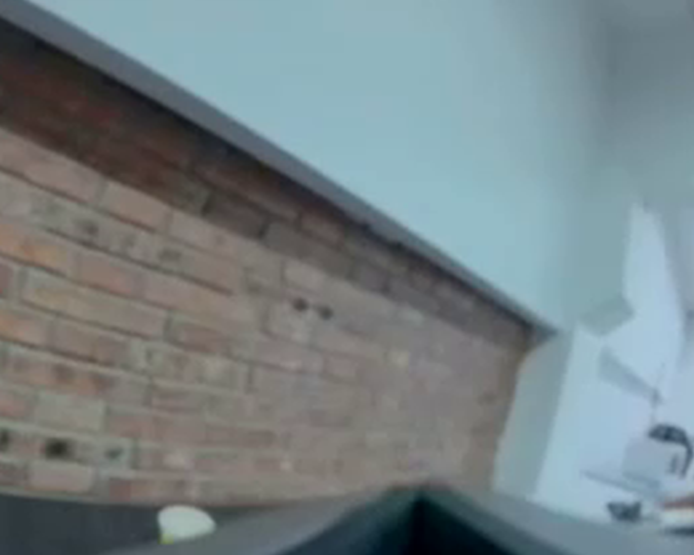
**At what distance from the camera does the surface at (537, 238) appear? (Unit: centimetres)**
120.1

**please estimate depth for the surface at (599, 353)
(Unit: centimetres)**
158.8

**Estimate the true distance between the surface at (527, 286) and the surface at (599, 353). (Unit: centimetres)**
77.8

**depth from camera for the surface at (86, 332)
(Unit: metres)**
0.573

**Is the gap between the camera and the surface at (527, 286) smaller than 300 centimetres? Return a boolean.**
true

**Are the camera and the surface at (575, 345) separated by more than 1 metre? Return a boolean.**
true

